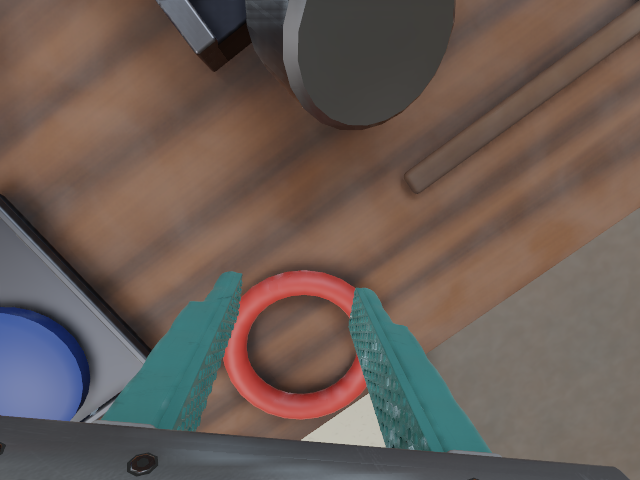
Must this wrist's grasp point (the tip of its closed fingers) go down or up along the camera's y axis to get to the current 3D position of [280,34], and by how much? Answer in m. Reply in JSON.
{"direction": "up", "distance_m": 0.121}

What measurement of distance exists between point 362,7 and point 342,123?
5.1 centimetres

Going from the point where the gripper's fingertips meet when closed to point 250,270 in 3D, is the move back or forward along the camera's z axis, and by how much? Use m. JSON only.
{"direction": "forward", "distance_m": 0.067}

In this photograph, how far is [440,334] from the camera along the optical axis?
0.962ft

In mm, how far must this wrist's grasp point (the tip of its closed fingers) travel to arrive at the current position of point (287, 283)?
54

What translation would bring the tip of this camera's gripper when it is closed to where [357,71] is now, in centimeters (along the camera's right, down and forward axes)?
(3.0, -11.2, -2.9)

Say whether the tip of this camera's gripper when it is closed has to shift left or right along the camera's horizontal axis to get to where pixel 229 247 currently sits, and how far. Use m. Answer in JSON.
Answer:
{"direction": "left", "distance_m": 0.052}

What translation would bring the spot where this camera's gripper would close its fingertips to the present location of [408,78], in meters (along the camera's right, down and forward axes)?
(0.057, -0.115, -0.015)

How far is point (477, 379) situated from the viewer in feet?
4.097

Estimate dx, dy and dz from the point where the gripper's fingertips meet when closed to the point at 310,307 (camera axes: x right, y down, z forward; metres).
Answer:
(0.006, 0.017, 0.076)

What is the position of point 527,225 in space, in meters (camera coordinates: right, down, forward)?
(0.153, -0.011, 0.279)

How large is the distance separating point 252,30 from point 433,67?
0.096m

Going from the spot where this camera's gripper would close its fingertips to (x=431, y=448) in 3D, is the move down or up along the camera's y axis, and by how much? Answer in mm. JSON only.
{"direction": "down", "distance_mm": 18}

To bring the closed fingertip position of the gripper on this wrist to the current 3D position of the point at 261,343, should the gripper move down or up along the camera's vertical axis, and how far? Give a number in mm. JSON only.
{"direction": "down", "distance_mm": 45}

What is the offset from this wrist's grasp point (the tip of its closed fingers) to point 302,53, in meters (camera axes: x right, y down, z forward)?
(0.005, -0.113, -0.044)

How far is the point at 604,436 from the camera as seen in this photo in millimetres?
1332

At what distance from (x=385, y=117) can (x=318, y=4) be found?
67 millimetres

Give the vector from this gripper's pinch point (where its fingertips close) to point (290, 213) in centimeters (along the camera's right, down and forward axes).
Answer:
(-0.8, -5.2, 6.0)

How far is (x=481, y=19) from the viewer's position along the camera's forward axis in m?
0.246

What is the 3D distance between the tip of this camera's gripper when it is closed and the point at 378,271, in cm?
9.3
